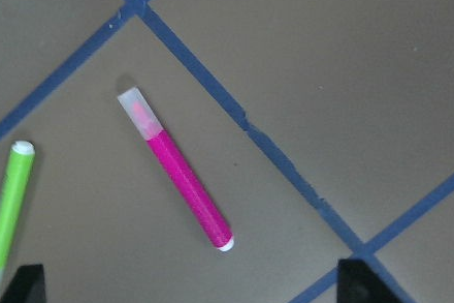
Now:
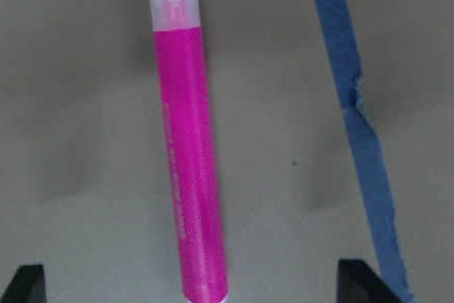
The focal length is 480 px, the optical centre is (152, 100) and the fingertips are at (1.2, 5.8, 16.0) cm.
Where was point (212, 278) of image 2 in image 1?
[221, 232]
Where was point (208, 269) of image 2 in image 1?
[217, 229]
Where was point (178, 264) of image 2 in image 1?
[206, 232]
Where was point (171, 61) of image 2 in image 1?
[158, 150]
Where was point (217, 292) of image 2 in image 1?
[226, 237]
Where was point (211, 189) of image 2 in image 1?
[202, 192]
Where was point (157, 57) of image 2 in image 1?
[153, 153]
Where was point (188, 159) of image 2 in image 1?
[184, 185]
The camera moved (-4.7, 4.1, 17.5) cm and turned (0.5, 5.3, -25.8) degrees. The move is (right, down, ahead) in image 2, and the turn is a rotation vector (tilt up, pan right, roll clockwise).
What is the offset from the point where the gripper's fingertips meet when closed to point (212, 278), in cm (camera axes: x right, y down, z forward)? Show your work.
Same point in image 1: (221, 232)
Lens distortion: small
Corrected for the turn = (221, 232) rotated by (-0.5, -5.3, 25.8) degrees = (113, 243)
Disparity in x = 113 - 212 = -99 px
Pixels from centre = 113 - 152 = -39 px
Depth = (focal length * move right - pixels from centre * move ahead) / disparity = (480 * (-4.7) - (-39) * 17.5) / (-99) = (-2256 - (-682.5)) / (-99) = -1573.5 / (-99) = 15.9 cm
Right of the camera = (x - centre x) * depth / focal length = (212 - 152) * 15.9 / 480 = 2.0 cm
Down from the camera = (y - centre y) * depth / focal length = (278 - 100) * 15.9 / 480 = 5.9 cm
From the fingertips = (right, down, depth) - fingertips = (2.0, 5.9, 15.9) - (1.2, 5.8, 16.0) = (0.8, 0.1, -0.1) cm
If I closed now, would that point be between the fingertips? yes
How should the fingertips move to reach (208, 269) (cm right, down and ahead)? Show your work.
Same point in image 1: (217, 229)
Lens distortion: small
Corrected for the turn = (217, 229) rotated by (-0.5, -5.3, 25.8) degrees = (110, 239)
Disparity in x = 110 - 208 = -98 px
Pixels from centre = 110 - 152 = -42 px
Depth = (focal length * move right - pixels from centre * move ahead) / disparity = (480 * (-4.7) - (-42) * 17.5) / (-98) = (-2256 - (-735)) / (-98) = -1521 / (-98) = 15.5 cm
Right of the camera = (x - centre x) * depth / focal length = (208 - 152) * 15.5 / 480 = 1.8 cm
Down from the camera = (y - centre y) * depth / focal length = (269 - 100) * 15.5 / 480 = 5.5 cm
From the fingertips = (right, down, depth) - fingertips = (1.8, 5.5, 15.5) - (1.2, 5.8, 16.0) = (0.6, -0.3, -0.5) cm
If I closed now, would that point be between the fingertips? yes
